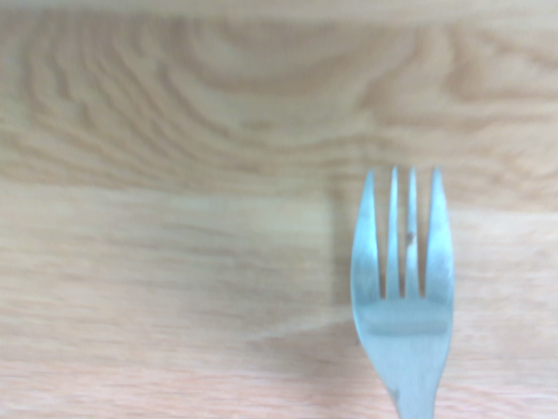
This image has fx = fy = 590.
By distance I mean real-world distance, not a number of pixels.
[INFO] distance from the point at 191,71 to the point at 92,384: 10.1 centimetres
[INFO] estimated depth of the point at 462,224: 18.2 centimetres
[INFO] the point at 191,71 z distance from camera: 18.4 centimetres
[INFO] the point at 316,32 distance from viewpoint: 18.3 centimetres
[INFO] lens-to-point at 92,384 distance: 18.6 centimetres
[INFO] range to the point at 364,225: 18.2 centimetres
